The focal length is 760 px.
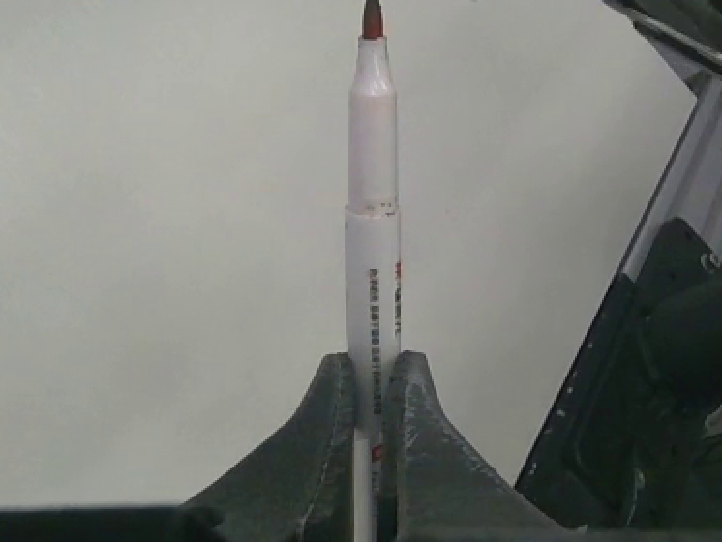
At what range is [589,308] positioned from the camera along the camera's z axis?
403mm

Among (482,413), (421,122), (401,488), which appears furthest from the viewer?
(421,122)

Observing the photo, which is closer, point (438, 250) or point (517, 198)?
point (438, 250)

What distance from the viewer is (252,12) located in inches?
14.10

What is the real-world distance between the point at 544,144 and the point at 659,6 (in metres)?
0.331

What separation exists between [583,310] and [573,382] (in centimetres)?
4.6

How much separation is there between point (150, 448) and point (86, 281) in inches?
2.46

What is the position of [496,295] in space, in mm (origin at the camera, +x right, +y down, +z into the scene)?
(68, 12, 372)

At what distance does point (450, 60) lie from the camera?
42.0 cm

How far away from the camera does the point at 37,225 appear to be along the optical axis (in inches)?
10.69

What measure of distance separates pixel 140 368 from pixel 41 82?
0.382 ft

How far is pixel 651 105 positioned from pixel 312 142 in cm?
29.0

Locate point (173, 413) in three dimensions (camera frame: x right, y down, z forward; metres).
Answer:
(-0.065, 0.050, 0.271)

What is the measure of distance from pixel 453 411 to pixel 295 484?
10.01 inches

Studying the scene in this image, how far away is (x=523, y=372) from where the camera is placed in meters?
0.362

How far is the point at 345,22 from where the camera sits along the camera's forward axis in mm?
388

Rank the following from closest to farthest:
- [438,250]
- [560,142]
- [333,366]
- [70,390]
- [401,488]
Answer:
[401,488], [333,366], [70,390], [438,250], [560,142]

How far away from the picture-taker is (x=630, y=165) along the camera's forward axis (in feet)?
1.559

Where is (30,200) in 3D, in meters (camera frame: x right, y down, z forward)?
(-0.116, -0.025, 0.274)

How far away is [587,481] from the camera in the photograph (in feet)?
1.152

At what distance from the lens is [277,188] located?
1.079ft

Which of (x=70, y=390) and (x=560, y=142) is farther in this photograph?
(x=560, y=142)

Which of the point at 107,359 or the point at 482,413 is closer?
the point at 107,359
